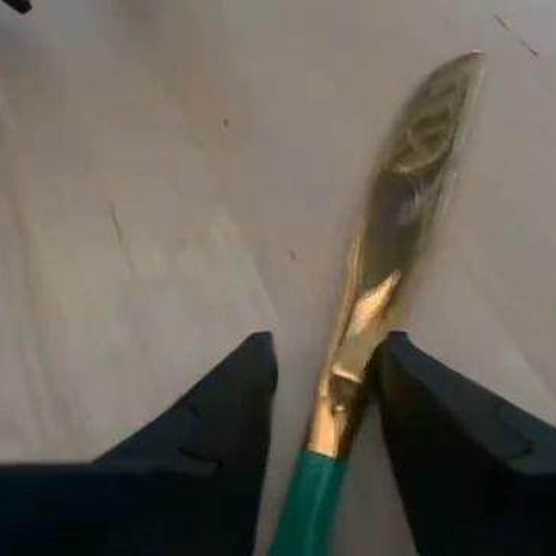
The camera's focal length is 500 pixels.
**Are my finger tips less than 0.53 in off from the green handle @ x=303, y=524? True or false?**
False.

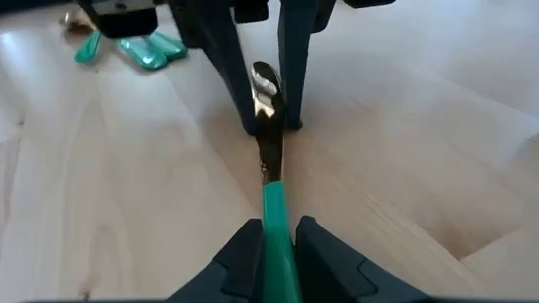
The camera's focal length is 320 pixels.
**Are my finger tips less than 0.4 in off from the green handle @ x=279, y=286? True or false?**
False.

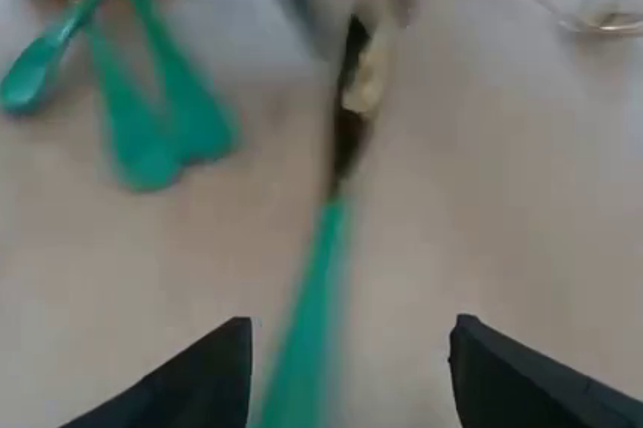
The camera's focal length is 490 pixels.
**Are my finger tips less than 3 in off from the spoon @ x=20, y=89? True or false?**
False.

